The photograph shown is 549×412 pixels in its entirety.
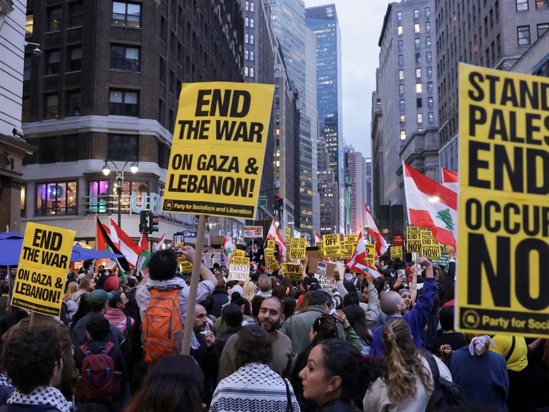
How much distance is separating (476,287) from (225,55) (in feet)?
245

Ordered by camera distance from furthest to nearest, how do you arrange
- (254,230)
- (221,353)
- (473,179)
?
(254,230) → (221,353) → (473,179)

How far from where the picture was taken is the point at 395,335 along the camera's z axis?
4.51 m

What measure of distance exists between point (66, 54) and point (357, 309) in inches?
1712

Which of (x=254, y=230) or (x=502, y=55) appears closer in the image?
(x=254, y=230)

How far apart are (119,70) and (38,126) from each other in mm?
8132

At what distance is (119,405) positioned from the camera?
19.4 feet

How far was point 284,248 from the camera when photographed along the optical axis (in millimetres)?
23543

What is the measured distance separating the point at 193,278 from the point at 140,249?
1190 cm

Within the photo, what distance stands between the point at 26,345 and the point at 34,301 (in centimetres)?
369

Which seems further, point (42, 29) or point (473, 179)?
point (42, 29)

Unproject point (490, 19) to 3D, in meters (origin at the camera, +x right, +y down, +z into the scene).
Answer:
(24.71, -21.31, 61.87)

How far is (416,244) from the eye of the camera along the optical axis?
16863 millimetres

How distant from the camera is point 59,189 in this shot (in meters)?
44.6

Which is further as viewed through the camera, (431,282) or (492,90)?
(431,282)

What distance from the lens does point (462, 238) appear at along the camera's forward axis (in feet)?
9.51

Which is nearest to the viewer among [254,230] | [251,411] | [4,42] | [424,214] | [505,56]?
[251,411]

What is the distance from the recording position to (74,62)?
44199 mm

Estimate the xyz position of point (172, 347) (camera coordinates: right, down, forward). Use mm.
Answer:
(-1028, 1428, 5547)

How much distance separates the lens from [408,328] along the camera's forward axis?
15.0 feet

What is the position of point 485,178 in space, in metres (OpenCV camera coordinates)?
(1.17, -0.15, 3.00)

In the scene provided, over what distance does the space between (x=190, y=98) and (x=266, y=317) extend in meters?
2.55

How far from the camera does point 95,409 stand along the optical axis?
14.4ft
